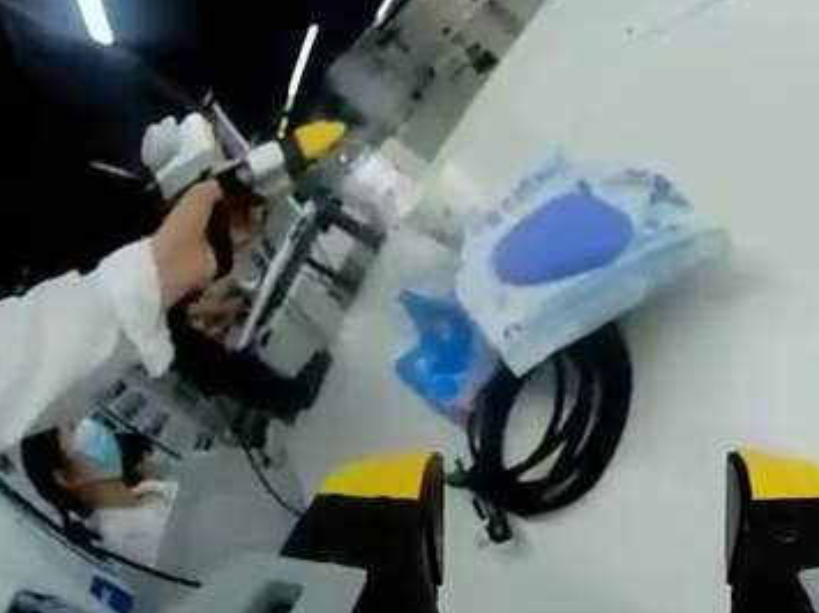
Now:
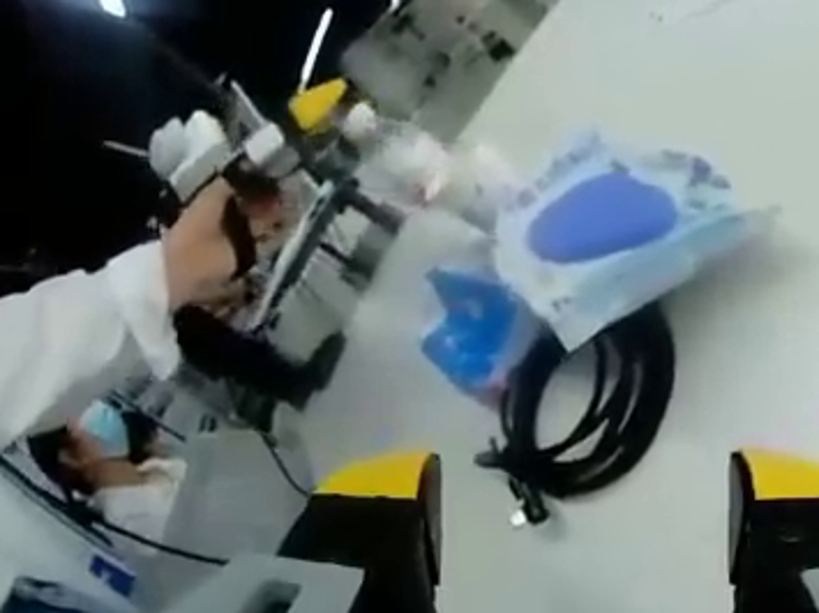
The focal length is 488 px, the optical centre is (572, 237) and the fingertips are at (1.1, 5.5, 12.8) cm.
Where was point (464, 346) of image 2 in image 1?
[435, 367]
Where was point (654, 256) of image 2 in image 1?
[606, 281]
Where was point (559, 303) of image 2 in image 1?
[510, 330]
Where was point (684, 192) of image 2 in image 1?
[643, 211]
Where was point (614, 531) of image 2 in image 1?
[575, 549]
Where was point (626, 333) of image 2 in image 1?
[584, 353]
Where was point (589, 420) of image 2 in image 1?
[549, 441]
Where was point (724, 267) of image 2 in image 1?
[679, 288]
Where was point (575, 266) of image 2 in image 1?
[533, 289]
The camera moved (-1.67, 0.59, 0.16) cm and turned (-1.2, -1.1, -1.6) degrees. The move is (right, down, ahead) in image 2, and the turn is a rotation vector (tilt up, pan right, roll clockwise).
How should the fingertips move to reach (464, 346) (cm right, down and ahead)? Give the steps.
Same point in image 1: (435, 367)
Lens distortion: too large to triangulate
Depth ≈ 31.8 cm
Right of the camera ≈ -7.3 cm
Down from the camera ≈ 7.4 cm
Offset = (right, down, depth) − fingertips = (-7.3, 7.4, 31.8) − (1.1, 5.5, 12.8) = (-8.4, 1.9, 19.0) cm
Would the fingertips close on that exact spot? no
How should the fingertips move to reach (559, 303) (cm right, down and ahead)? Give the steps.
Same point in image 1: (510, 330)
Lens distortion: small
With the camera's turn undone = (510, 330) rotated by (1.2, 1.1, 1.6) degrees = (517, 318)
Disparity in x = 517 − 559 = -42 px
Pixels from centre = 517 − 572 = -55 px
Depth = (focal length × move right − pixels from centre × move ahead) ÷ disparity = (488 × (-1.67) − (-55) × 0.16) ÷ (-42) = (-814.96 − (-8.8)) ÷ (-42) = -806.16 ÷ (-42) = 19.2 cm
Right of the camera = (x − centre x) × depth ÷ focal length = (559 − 572) × 19.2 ÷ 488 = -0.5 cm
Down from the camera = (y − centre y) × depth ÷ focal length = (303 − 237) × 19.2 ÷ 488 = 2.6 cm
Offset = (right, down, depth) − fingertips = (-0.5, 2.6, 19.2) − (1.1, 5.5, 12.8) = (-1.6, -2.9, 6.4) cm
Would the fingertips close on that exact spot? no
